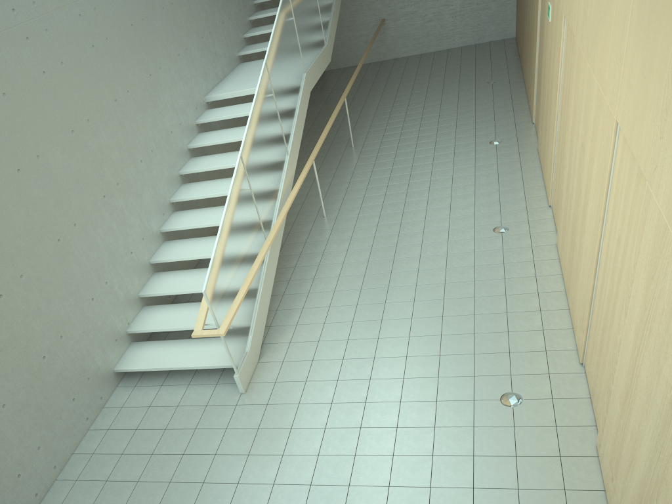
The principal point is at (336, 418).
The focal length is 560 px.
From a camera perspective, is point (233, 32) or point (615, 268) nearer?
point (615, 268)

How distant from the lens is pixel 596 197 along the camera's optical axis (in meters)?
4.17

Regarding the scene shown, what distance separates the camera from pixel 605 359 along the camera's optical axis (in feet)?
13.3

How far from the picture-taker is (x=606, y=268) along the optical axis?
4011 millimetres

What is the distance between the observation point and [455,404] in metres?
4.89

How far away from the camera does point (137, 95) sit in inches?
256

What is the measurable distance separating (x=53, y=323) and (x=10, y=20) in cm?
255

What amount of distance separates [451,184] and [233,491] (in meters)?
5.87

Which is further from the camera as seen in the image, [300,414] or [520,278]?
[520,278]

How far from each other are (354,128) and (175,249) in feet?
18.8

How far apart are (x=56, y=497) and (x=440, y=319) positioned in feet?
13.4

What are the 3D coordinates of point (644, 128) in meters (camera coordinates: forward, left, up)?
(2.92, -1.62, 1.52)

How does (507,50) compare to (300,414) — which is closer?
(300,414)

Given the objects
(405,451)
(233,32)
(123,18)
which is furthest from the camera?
(233,32)

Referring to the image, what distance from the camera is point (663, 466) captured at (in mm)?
2686

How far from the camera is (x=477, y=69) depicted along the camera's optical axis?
11906mm

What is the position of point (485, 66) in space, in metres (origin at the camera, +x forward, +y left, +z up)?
(11.93, -3.21, 7.54)

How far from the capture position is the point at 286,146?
6.89 meters

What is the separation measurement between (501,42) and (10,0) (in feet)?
38.7

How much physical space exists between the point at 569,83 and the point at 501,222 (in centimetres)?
175

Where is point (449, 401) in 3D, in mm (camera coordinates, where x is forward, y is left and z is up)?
(4931, -1007, 150)

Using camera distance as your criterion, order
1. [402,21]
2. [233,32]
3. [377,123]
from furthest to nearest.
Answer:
1. [402,21]
2. [377,123]
3. [233,32]

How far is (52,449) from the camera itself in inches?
204
